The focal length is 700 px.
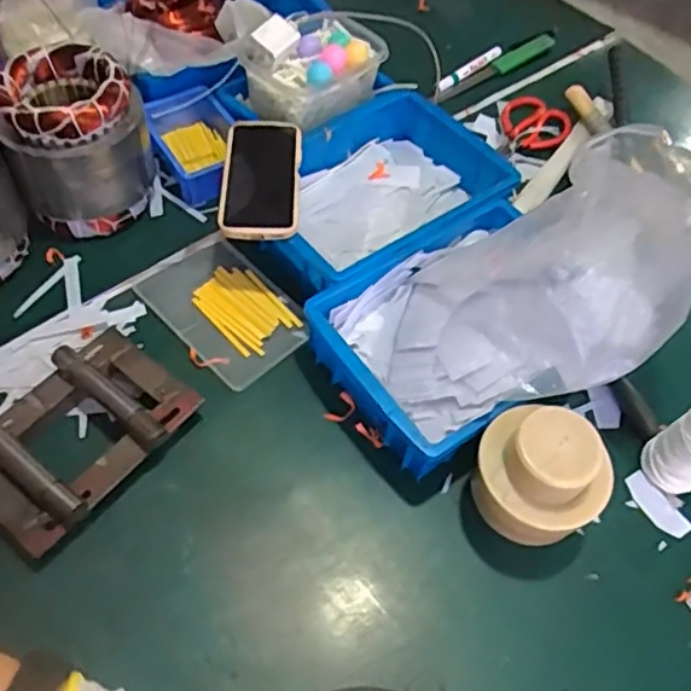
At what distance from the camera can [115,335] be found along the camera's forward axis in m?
0.716

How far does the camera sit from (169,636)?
59.4 centimetres

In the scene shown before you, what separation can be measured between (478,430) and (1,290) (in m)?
0.532

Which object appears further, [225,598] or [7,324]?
[7,324]

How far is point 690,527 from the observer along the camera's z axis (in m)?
0.665

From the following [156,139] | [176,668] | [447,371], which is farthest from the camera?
[156,139]

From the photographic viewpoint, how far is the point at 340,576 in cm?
62.3

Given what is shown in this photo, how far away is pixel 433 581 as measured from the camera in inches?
24.54

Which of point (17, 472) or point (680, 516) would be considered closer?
point (17, 472)

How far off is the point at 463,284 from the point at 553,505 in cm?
23.3

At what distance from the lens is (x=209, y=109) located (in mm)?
893

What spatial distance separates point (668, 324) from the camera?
59.8 centimetres

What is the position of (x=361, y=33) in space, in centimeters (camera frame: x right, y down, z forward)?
(2.1, -40.4, 90.1)

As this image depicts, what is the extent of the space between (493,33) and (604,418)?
67.2 centimetres

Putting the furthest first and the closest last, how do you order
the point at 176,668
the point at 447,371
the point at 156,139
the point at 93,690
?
the point at 156,139
the point at 447,371
the point at 176,668
the point at 93,690

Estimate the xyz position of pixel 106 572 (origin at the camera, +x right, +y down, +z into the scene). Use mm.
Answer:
(-210, 199, 613)

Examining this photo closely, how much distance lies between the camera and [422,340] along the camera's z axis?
681mm

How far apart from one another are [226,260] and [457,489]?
1.217 ft

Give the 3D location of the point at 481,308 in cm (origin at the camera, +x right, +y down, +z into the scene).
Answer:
(13.2, -3.6, 67.7)

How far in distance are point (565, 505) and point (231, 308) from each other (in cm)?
40.1

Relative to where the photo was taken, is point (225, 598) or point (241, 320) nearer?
point (225, 598)

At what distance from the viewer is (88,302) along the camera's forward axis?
0.763 meters

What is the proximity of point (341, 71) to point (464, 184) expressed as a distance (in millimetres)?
202
